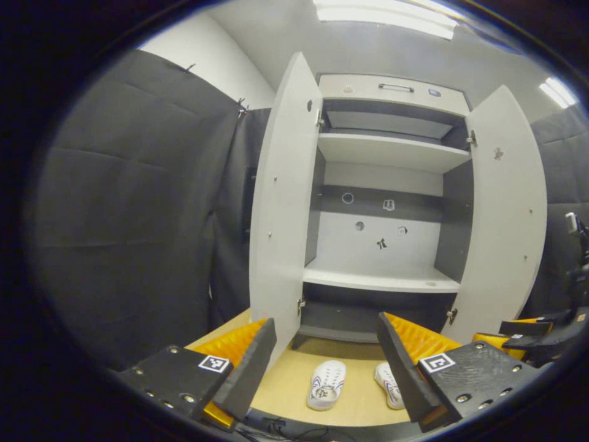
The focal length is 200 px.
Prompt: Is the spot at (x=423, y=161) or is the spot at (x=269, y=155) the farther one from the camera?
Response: the spot at (x=423, y=161)

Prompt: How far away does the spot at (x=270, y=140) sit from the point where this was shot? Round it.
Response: 29 centimetres

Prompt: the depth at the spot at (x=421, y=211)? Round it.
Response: 67 centimetres

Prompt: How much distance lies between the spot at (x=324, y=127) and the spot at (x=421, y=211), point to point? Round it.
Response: 53 centimetres

